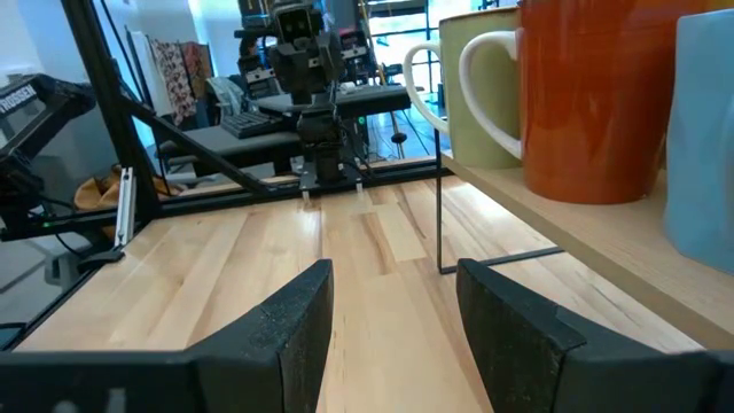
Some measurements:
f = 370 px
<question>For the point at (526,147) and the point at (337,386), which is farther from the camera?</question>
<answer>the point at (337,386)</answer>
